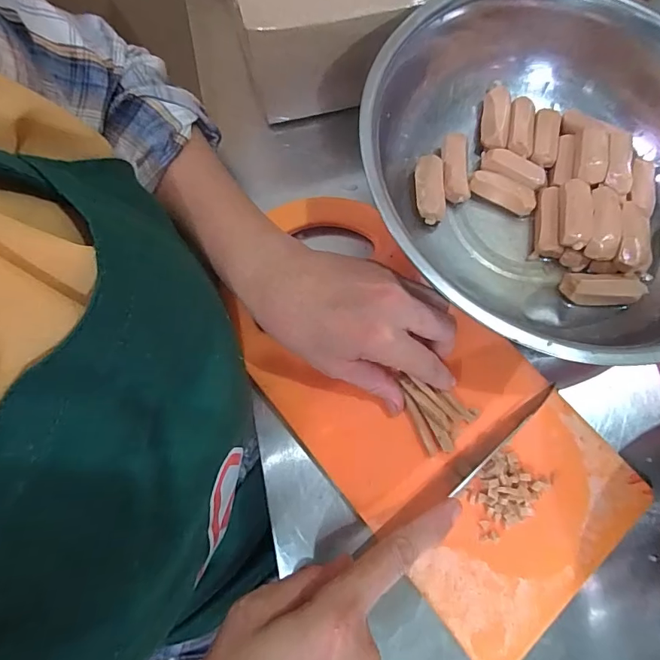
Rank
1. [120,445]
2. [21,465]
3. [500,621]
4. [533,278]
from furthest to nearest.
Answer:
[533,278] → [500,621] → [120,445] → [21,465]

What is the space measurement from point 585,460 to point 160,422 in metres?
0.244

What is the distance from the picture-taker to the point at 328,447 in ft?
0.934

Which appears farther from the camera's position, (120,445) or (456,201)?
(456,201)

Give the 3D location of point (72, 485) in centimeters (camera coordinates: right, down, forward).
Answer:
(-9.4, 5.6, 18.3)

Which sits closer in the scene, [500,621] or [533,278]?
[500,621]

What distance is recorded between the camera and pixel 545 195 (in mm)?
304

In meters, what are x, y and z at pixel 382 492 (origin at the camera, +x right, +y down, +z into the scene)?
(0.034, 0.097, 0.277)

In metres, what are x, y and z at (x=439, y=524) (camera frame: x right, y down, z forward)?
(0.055, 0.094, 0.222)

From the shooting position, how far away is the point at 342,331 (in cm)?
22.7

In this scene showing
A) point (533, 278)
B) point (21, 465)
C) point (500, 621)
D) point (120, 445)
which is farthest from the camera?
point (533, 278)

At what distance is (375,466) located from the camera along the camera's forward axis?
0.923 feet

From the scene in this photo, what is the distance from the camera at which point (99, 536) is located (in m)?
0.185

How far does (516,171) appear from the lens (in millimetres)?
306

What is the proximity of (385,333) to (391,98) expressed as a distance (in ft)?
0.540

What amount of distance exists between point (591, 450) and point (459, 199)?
18.8cm

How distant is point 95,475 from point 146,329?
0.195ft

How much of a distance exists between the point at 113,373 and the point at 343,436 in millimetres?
143

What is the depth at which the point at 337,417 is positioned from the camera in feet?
0.944

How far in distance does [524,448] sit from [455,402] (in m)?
0.050

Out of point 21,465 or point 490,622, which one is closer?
point 21,465

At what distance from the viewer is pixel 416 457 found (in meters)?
0.280

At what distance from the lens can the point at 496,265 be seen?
30.9 cm
